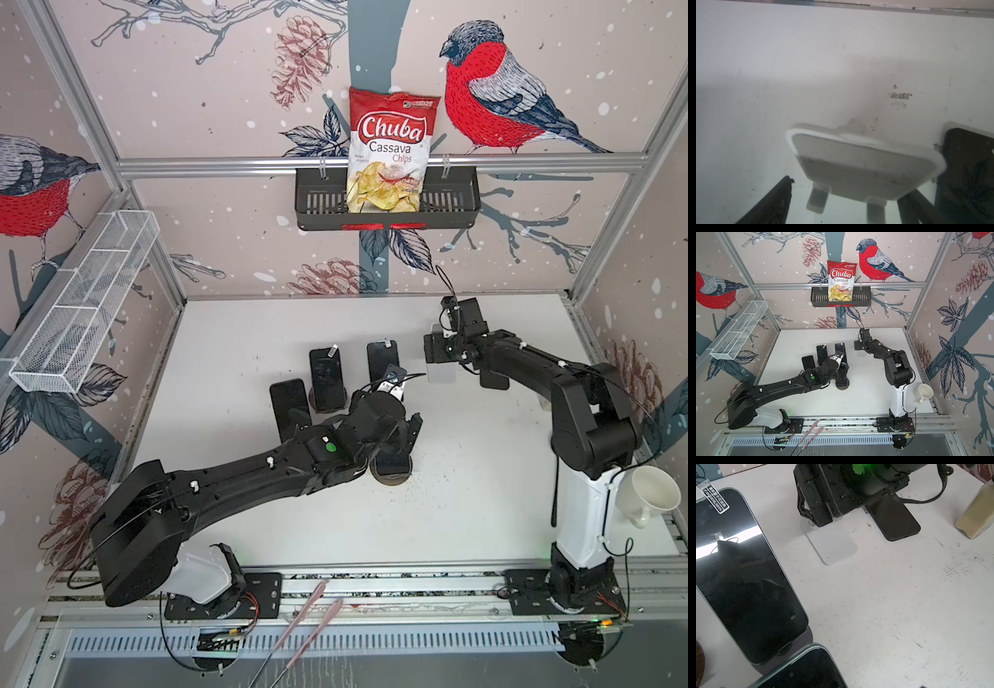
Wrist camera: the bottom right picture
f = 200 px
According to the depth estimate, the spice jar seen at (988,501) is 35.4 centimeters from the camera.
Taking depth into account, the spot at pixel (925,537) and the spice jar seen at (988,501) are 10.0 centimeters apart.
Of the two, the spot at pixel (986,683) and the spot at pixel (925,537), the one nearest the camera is the spot at pixel (986,683).
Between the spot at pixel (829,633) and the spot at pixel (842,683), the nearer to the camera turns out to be the spot at pixel (842,683).
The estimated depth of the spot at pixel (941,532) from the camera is 40.9 centimeters.
